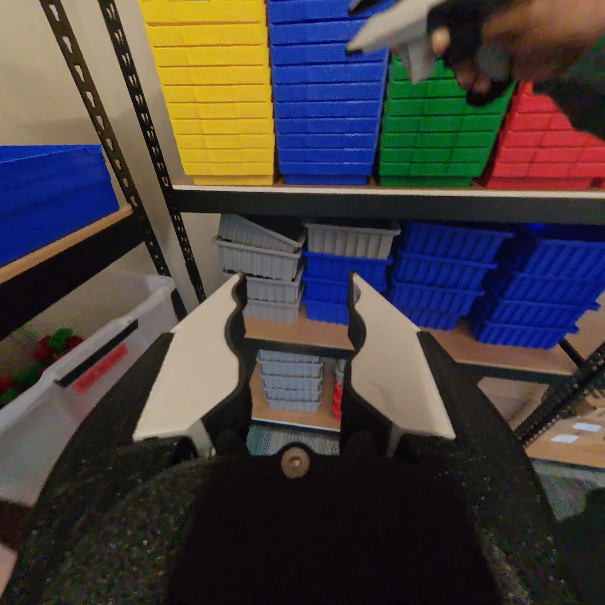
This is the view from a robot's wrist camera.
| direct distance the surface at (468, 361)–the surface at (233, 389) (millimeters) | 944 |
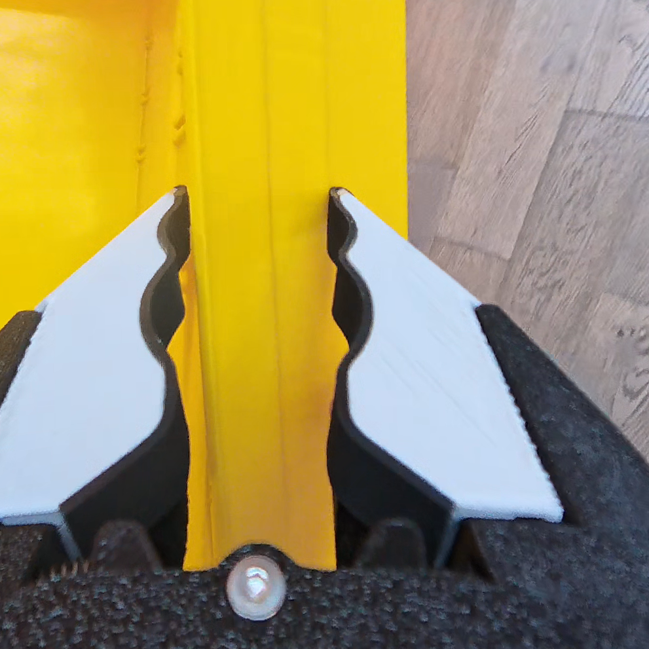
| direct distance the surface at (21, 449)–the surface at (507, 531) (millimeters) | 61 |
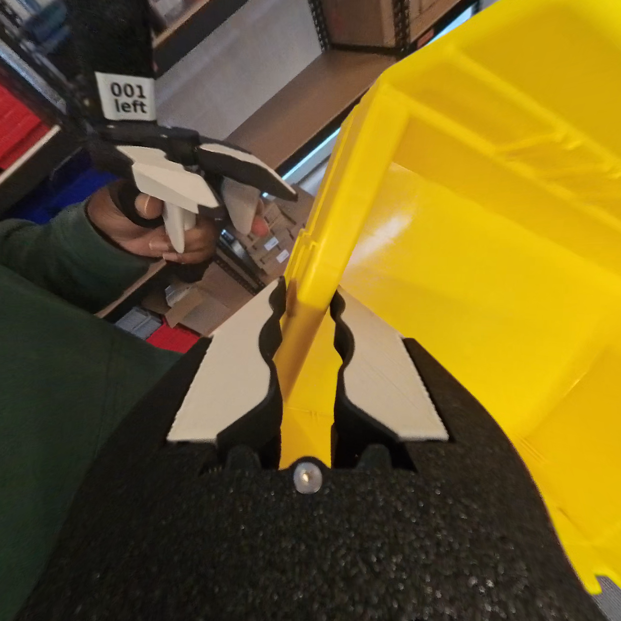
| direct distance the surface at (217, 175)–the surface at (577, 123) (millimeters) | 207 |
